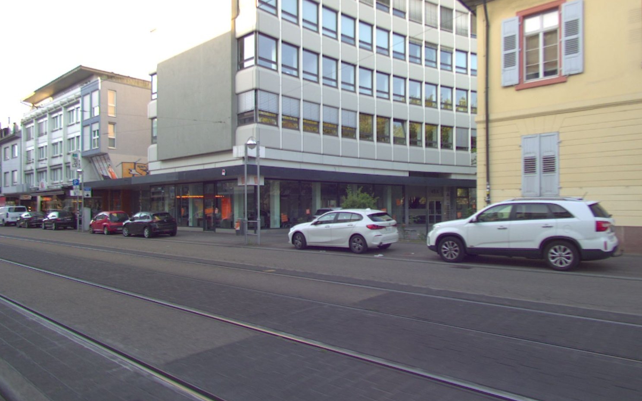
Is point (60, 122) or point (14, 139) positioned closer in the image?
point (60, 122)

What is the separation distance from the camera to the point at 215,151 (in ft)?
85.3

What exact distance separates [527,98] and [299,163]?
1467 centimetres

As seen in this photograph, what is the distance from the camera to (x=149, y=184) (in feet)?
98.8

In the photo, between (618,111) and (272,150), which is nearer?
(618,111)

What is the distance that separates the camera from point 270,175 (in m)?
22.9

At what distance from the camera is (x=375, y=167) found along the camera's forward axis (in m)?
31.4

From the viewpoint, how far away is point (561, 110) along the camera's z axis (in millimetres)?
13956

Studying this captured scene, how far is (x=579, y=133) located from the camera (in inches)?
538

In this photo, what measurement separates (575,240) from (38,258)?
14.6m

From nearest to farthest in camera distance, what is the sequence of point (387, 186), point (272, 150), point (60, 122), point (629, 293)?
point (629, 293), point (272, 150), point (387, 186), point (60, 122)

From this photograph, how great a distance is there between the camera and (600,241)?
9896mm

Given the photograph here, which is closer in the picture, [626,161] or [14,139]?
[626,161]

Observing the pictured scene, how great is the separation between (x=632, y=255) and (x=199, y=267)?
11828mm

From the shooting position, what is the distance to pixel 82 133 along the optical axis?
3957 cm

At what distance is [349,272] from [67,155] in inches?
1663

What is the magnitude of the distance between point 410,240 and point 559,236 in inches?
302

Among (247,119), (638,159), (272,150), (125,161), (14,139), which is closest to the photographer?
(638,159)

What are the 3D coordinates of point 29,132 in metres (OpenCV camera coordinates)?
(-35.24, -8.04, 51.14)

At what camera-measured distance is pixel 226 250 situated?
16.2m

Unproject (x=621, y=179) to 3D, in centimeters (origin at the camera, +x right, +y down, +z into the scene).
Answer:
(892, -59, 1296)

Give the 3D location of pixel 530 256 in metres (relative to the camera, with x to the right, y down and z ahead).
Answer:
(5.23, 1.36, 10.88)

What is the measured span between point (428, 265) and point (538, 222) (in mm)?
2864
